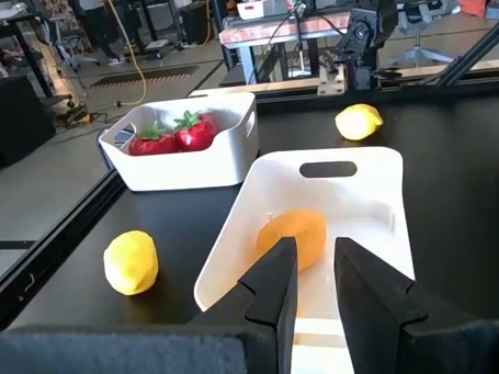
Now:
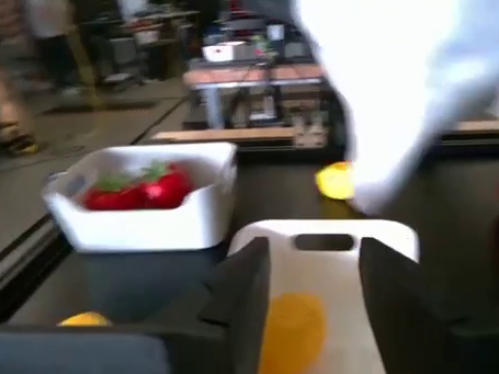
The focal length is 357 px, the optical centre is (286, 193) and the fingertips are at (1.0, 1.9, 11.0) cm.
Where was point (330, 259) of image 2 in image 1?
[332, 184]
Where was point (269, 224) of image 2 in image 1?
[277, 156]
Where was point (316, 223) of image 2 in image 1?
[320, 152]
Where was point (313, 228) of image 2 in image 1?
[317, 158]
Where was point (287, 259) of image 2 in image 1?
[294, 184]
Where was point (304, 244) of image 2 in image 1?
[308, 171]
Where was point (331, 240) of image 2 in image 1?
[334, 167]
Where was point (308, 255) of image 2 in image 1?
[311, 181]
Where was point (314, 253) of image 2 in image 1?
[317, 180]
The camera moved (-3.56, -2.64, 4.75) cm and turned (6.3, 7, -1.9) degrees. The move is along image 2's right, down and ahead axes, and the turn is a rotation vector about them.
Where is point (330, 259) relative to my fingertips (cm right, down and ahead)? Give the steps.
Same point in image 1: (332, 184)
Lens distortion: small
Without the rotation = (332, 184) rotated by (-6.3, -7, 1.9) degrees = (288, 224)
Shift in x = 288 − 330 = -42 px
Pixels from centre = 288 − 286 = 2 px
Depth = (focal length × move right − pixels from centre × move ahead) ÷ shift = (357 × (-3.56) − 2 × 4.75) ÷ (-42) = (-1270.92 − 9.5) ÷ (-42) = -1280.42 ÷ (-42) = 30.5 cm
Right of the camera = (x − centre x) × depth ÷ focal length = (330 − 286) × 30.5 ÷ 357 = 3.8 cm
Down from the camera = (y − centre y) × depth ÷ focal length = (259 − 193) × 30.5 ÷ 357 = 5.6 cm
Offset = (right, down, depth) − fingertips = (3.8, 5.6, 30.5) − (1.0, 1.9, 11.0) = (2.8, 3.7, 19.5) cm
Between the fingers? no
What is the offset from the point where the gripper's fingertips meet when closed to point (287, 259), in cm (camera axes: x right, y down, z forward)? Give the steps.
Same point in image 1: (294, 184)
Lens distortion: small
Without the rotation = (294, 184) rotated by (-6.3, -7, 1.9) degrees = (250, 223)
Shift in x = 250 − 287 = -37 px
Pixels from centre = 250 − 286 = -36 px
Depth = (focal length × move right − pixels from centre × move ahead) ÷ shift = (357 × (-3.56) − (-36) × 4.75) ÷ (-37) = (-1270.92 − (-171)) ÷ (-37) = -1099.92 ÷ (-37) = 29.7 cm
Right of the camera = (x − centre x) × depth ÷ focal length = (287 − 286) × 29.7 ÷ 357 = 0.1 cm
Down from the camera = (y − centre y) × depth ÷ focal length = (259 − 193) × 29.7 ÷ 357 = 5.5 cm
Offset = (right, down, depth) − fingertips = (0.1, 5.5, 29.7) − (1.0, 1.9, 11.0) = (-0.9, 3.6, 18.7) cm
Between the fingers? no
